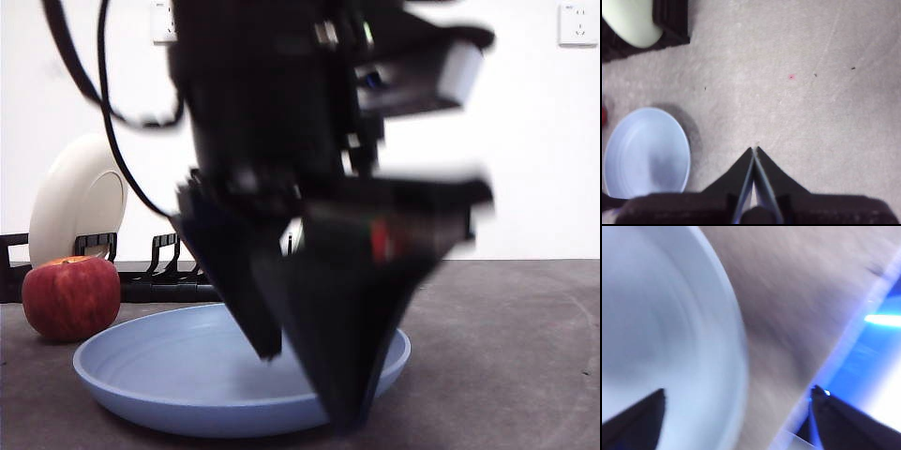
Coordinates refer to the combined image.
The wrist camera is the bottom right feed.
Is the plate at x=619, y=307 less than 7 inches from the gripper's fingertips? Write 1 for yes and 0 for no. 1
